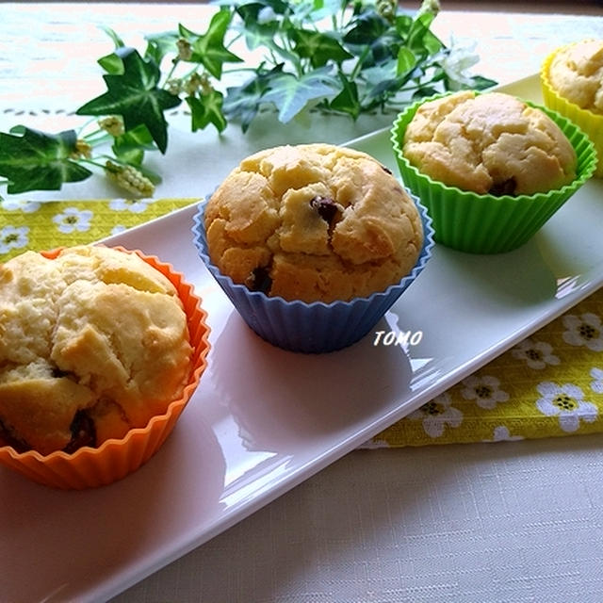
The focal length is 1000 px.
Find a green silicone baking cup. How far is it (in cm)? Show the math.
Location: (487, 209)
Opposite edges: (419, 198), (591, 175)
Size in the image = √((591 − 419)² + (198 − 175)²) = 174 px
Actual size ≈ 5.9 cm
Distance from the camera = focal length × actual size ÷ size in the image = 1000 × 5.9 ÷ 174 = 33.9 cm
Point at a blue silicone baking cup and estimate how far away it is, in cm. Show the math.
Location: (317, 314)
Opposite edges: (228, 297), (394, 302)
Size in the image = √((394 − 228)² + (302 − 297)²) = 166 px
Actual size ≈ 5.0 cm
Distance from the camera = focal length × actual size ÷ size in the image = 1000 × 5.0 ÷ 166 = 30.1 cm
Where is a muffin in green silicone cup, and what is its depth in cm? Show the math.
Location: (510, 170)
Opposite edges: (402, 177), (594, 164)
Size in the image = √((594 − 402)² + (177 − 164)²) = 192 px
Actual size ≈ 6.6 cm
Distance from the camera = focal length × actual size ÷ size in the image = 1000 × 6.6 ÷ 192 = 34.4 cm
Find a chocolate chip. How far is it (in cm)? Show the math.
Location: (81, 431)
Opposite edges: (74, 451), (87, 413)
Size in the image = √((87 − 74)² + (451 − 413)²) = 40 px
Actual size ≈ 1.1 cm
Distance from the camera = focal length × actual size ÷ size in the image = 1000 × 1.1 ÷ 40 = 27.5 cm
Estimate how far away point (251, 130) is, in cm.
41.6
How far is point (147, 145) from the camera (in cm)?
39.7
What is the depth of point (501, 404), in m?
0.301
